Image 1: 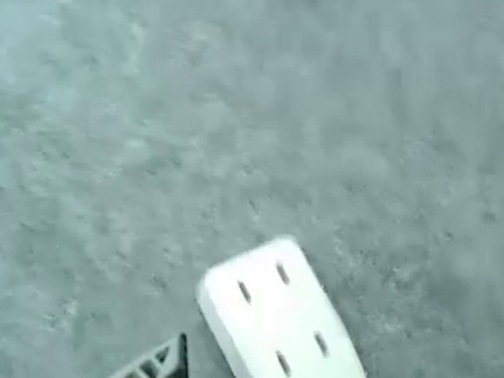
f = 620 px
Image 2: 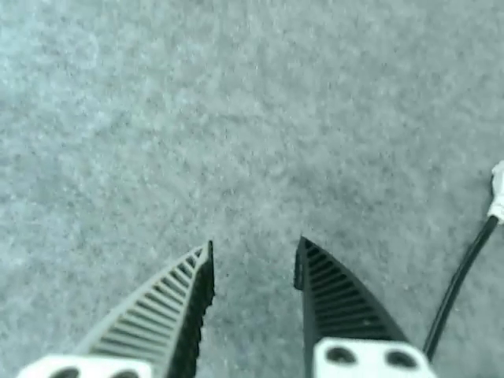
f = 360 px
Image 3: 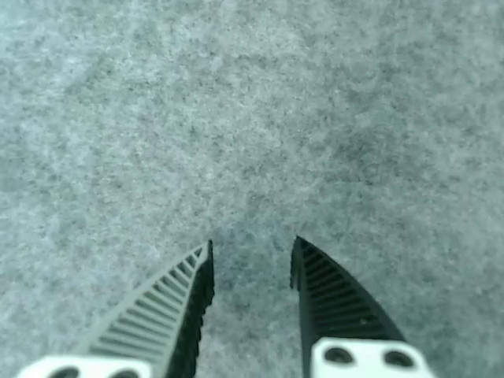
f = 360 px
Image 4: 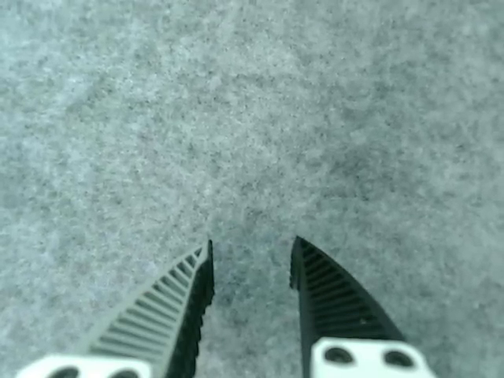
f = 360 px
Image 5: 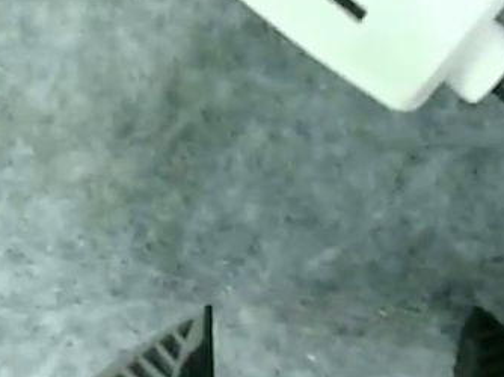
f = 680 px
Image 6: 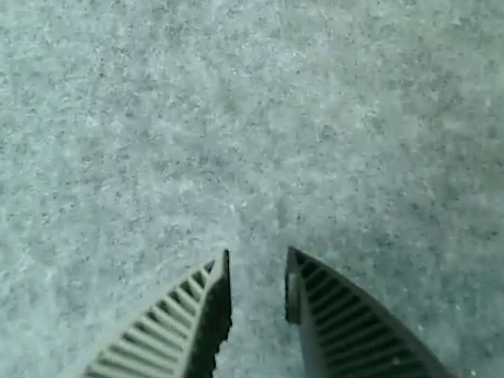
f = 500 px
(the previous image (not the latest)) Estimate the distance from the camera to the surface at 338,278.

Approximately 12.1 cm.

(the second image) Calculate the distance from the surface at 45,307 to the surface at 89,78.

Around 9.4 cm.

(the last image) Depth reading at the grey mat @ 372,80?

It's 15.6 cm away.

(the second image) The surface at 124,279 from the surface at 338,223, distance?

That's roughly 9.4 cm.

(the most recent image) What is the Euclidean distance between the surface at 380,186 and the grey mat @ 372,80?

3.4 cm

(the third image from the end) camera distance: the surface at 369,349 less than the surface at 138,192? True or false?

True

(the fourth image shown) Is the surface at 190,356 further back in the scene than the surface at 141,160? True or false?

False

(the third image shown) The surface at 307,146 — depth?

Roughly 15.0 cm from the viewpoint.

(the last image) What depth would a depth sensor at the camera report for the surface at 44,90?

The camera is 16.8 cm from the surface at 44,90.

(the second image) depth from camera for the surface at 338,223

Its depth is about 16.1 cm.

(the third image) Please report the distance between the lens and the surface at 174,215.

It's 15.1 cm away.

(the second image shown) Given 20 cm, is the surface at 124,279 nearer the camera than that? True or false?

True

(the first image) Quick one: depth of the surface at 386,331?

Depth: 16.7 cm.

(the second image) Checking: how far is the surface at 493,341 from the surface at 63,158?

About 20.8 cm.

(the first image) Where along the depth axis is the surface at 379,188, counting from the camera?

Depth: 17.6 cm.

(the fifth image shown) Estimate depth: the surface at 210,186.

Maybe 11.9 cm.

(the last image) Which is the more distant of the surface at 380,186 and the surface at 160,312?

The surface at 380,186.

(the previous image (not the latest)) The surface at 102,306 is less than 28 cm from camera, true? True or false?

True

